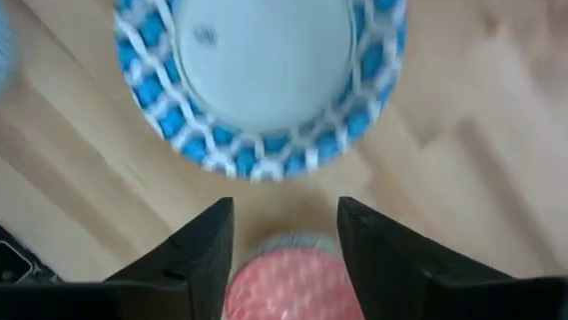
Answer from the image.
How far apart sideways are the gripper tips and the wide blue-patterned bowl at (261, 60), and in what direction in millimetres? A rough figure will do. left: 12
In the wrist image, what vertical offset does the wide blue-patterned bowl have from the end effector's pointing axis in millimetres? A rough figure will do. up: 39
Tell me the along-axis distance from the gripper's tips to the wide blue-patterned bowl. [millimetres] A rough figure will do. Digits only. 159
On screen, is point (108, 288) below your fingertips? yes
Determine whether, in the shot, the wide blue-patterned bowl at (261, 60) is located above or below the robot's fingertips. above
